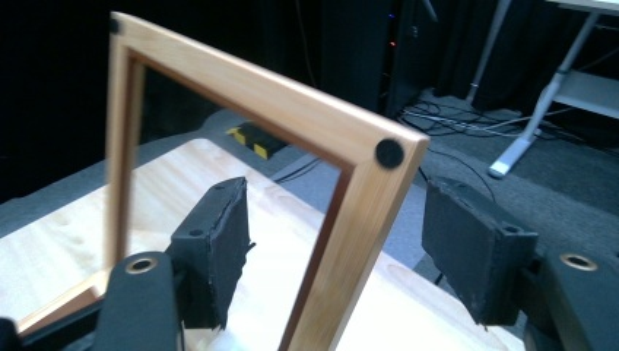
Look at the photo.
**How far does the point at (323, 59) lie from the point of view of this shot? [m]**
about 1.467 m

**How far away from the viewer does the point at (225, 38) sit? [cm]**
about 143.1 cm

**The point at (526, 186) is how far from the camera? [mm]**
about 1392 mm

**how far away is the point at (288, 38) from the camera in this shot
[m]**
about 1.423 m

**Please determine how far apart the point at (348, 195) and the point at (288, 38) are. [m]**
about 1.445 m

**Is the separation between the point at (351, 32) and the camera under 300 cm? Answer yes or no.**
yes

